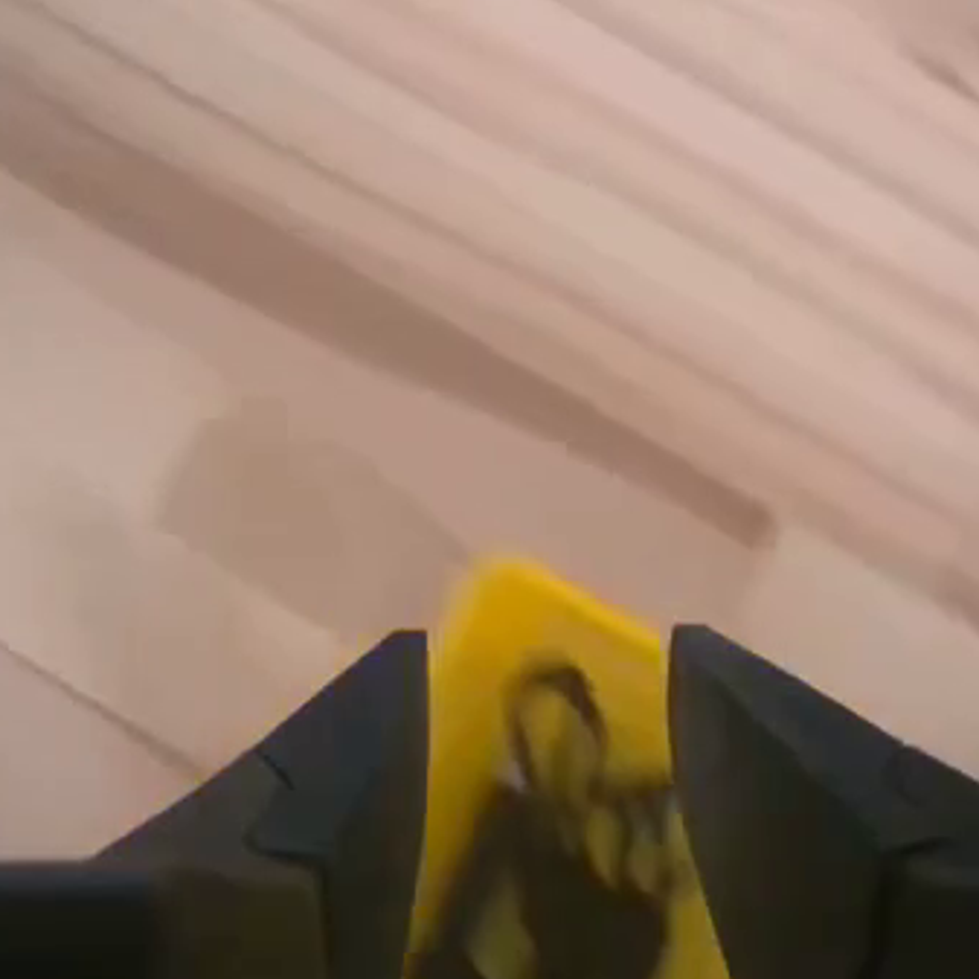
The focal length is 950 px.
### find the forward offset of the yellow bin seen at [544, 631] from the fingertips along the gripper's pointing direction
0.087 m

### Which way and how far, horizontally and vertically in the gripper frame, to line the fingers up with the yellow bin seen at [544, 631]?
right: 0.007 m and down: 0.042 m

